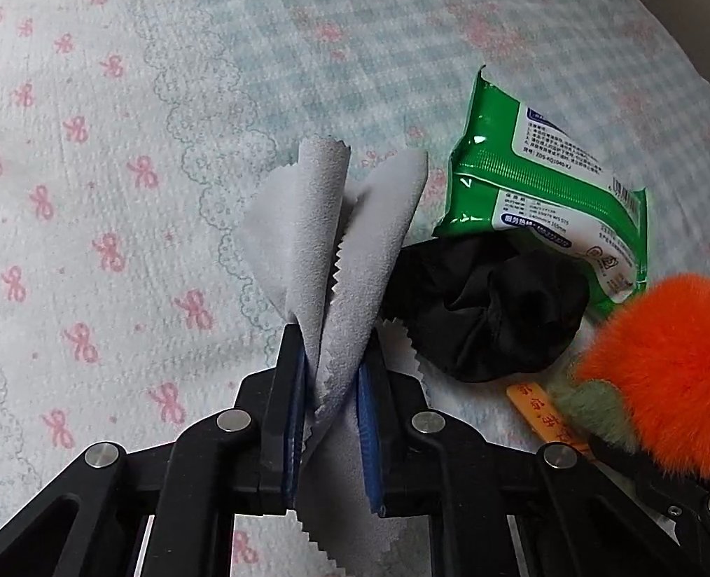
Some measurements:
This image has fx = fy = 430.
1. the black scrunchie near (491, 312) further than 20 centimetres from cam
no
2. Estimate how far from the lens point (511, 274) is. Roughly is fine. Answer in a sentence.
From the lens, point (511, 274) is about 13 centimetres away.
3. Please determine whether the grey zigzag-edged cloth near (330, 250) is closer to the camera than the green wet-wipe pack near (540, 193).
yes
4. Farther one, point (295, 397) or point (624, 89)? Answer in a sentence.
In terms of distance to the camera, between point (295, 397) and point (624, 89) the larger belongs to point (624, 89).
5. Depth of point (245, 418) from the viewer? Roughly is fine. Answer in a sentence.
From the look of it, point (245, 418) is 8 centimetres from the camera.
6. Determine whether point (22, 302) is positioned farther from the camera than point (450, 45).
no
